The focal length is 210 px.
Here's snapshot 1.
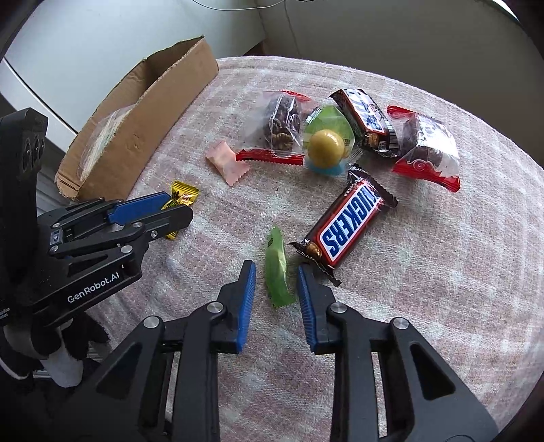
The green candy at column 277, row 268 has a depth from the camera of 0.114 metres.
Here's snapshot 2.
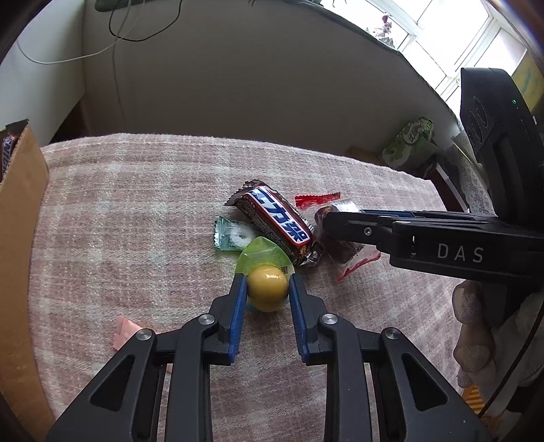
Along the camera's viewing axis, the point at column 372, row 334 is 0.069 metres out.
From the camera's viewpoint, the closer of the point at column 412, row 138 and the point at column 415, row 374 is the point at column 415, row 374.
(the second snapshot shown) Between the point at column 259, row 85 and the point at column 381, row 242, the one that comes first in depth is the point at column 381, row 242.
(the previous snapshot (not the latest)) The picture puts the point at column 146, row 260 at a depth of 0.155 metres.
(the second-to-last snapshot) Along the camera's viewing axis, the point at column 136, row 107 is 0.152 metres out.
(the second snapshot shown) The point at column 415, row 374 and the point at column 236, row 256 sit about 0.126 metres from each other.
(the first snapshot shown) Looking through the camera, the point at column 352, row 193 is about 0.120 metres away.
